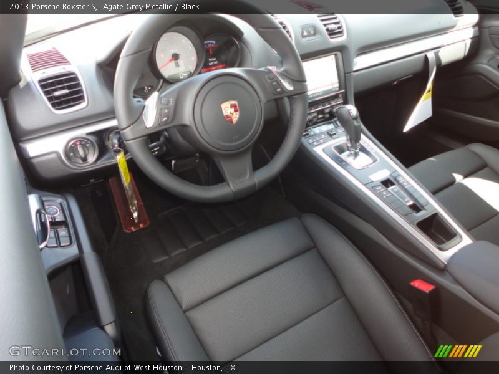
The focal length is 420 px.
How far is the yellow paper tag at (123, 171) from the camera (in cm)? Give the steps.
Edges: (118, 152), (128, 186)
Real size ≈ 10.8 cm
Apparent size = √((128 - 118)² + (186 - 152)²) = 35 px
Distance = focal length × real size / apparent size = 420 × 10.8 / 35 = 129.6 cm
